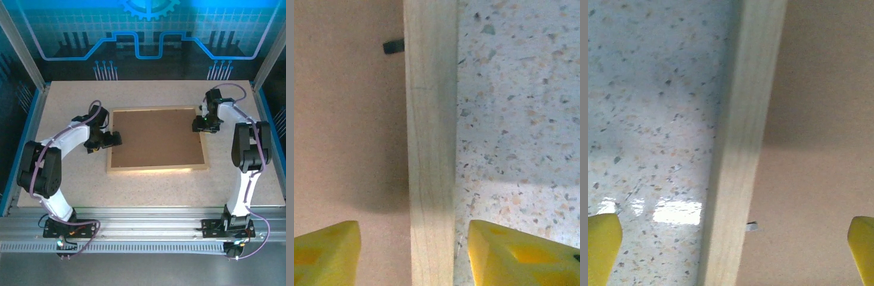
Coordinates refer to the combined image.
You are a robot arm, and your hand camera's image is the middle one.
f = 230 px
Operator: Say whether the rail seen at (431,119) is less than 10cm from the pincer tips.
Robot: yes
